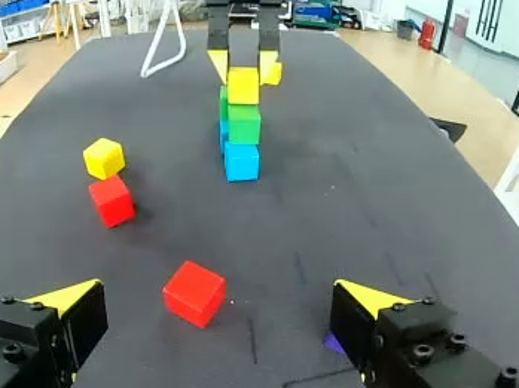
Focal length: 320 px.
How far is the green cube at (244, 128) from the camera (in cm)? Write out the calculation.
Real span ≈ 3.7 cm
Edge pixels: (244, 106), (244, 143)
Apparent span = 143 − 106 = 37 px
Distance from the camera = focal length × real span / apparent span = 320 × 3.7 / 37 = 32.0 cm
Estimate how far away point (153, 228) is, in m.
0.269
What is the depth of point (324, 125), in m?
0.405
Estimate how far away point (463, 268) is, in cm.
22.7
